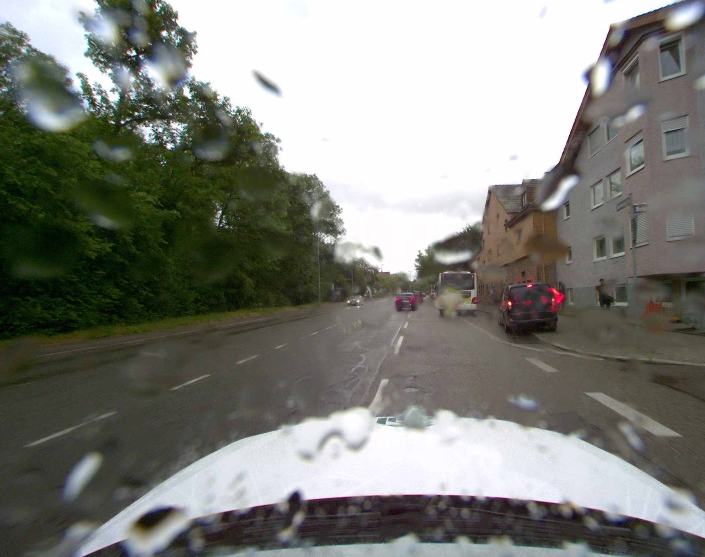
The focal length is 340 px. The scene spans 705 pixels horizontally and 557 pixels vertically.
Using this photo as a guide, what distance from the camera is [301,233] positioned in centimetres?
3432

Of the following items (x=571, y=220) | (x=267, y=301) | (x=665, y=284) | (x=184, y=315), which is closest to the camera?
(x=665, y=284)

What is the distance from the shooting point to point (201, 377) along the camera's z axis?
661 cm

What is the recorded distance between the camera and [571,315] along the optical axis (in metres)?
16.1

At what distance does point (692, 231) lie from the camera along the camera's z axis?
9.85 m

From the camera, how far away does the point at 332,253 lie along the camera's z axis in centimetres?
5680

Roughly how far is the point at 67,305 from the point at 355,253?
60930 millimetres

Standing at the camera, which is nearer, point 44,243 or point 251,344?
point 251,344

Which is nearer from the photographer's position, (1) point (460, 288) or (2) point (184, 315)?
(1) point (460, 288)

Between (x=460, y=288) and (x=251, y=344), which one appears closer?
(x=251, y=344)

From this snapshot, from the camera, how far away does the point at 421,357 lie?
773cm

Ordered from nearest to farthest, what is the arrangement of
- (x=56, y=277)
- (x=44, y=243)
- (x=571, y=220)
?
(x=44, y=243) → (x=56, y=277) → (x=571, y=220)

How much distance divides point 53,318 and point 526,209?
2468 cm

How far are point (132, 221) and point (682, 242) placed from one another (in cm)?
2186

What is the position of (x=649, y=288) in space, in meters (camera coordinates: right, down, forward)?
(12.10, 0.38, 12.28)

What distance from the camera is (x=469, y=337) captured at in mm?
11052

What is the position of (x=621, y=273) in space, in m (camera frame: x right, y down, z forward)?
(12.41, -0.26, 14.13)

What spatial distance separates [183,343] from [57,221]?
241 inches

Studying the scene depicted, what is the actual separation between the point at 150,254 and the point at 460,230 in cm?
3676

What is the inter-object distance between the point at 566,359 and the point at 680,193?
8.43 m

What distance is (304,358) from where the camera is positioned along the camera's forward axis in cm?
799

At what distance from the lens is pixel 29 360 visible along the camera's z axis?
10.5 meters

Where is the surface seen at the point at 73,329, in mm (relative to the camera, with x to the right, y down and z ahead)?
(-11410, 2150, 16102)
